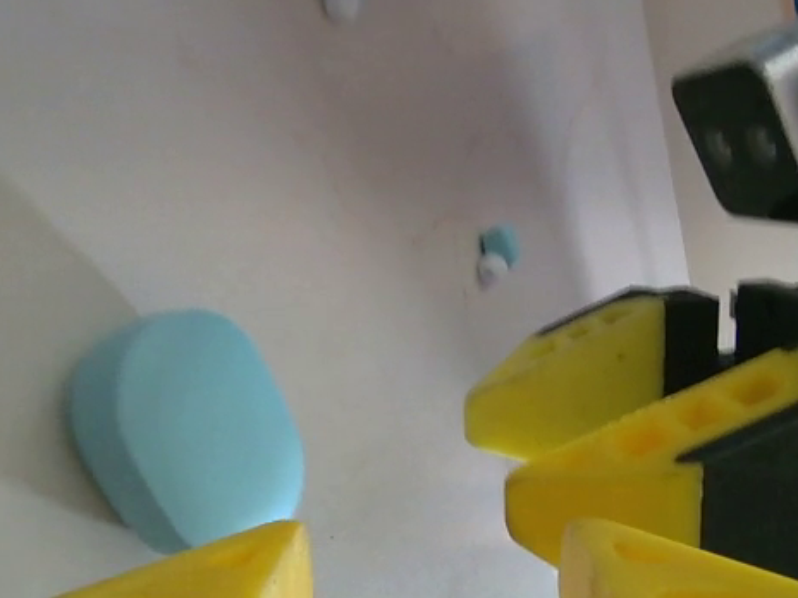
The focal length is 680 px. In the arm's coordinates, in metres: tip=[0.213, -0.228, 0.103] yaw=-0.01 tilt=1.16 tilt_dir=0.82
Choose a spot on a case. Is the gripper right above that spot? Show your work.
Case: at (191, 428)
Going straight down, the gripper lands at: (70, 538)
Gap right in the image ≈ 0.010 m
Gap up in the image ≈ 0.022 m
Image right, in the arm's axes = (cos(yaw), sin(yaw)) = (cos(-0.01), sin(-0.01)) = (1.000, -0.010)
Image up, in the arm's axes = (-sin(yaw), cos(yaw)) = (0.010, 1.000)
Move = gap right × image right + gap up × image up = 0.010 × (1.000, -0.010) + 0.022 × (0.010, 1.000) = (0.010, 0.022) m
Goal = tip + move = (0.213, -0.228) + (0.010, 0.022) = (0.223, -0.206) m
Distance to move = √(0.010² + 0.022²) = 0.024 m
Lined up (within 0.02 m)? 0.024 ≥ 0.02, so no
